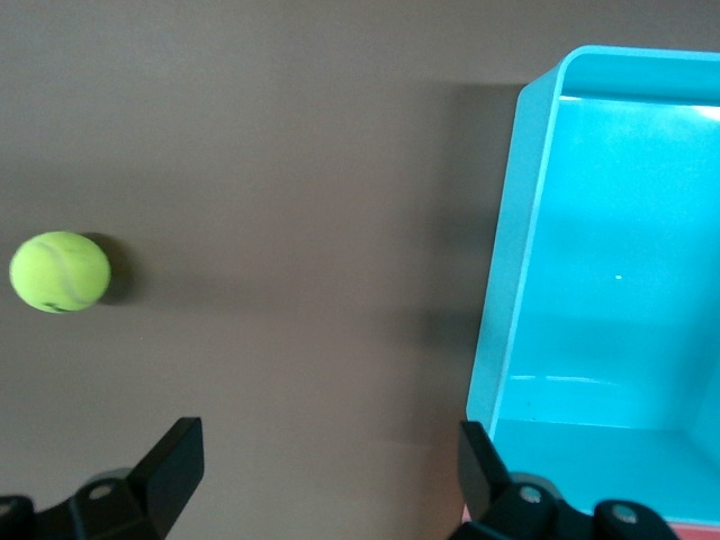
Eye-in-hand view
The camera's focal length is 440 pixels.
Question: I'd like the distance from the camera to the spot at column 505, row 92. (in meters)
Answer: roughly 0.334 m

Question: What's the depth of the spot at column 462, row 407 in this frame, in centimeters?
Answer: roughly 42.3 cm

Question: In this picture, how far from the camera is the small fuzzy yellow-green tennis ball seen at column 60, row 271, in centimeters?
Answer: roughly 32.9 cm

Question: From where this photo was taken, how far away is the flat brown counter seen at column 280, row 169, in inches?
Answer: roughly 14.0 in

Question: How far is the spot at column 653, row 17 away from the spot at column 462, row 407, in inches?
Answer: roughly 14.0 in

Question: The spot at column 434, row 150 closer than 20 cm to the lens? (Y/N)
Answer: N

